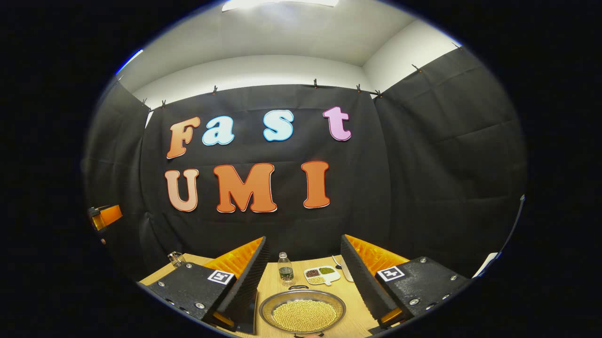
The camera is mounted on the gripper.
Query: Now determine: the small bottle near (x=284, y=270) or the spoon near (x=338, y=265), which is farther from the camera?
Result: the spoon
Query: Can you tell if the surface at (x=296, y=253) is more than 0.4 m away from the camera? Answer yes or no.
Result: yes
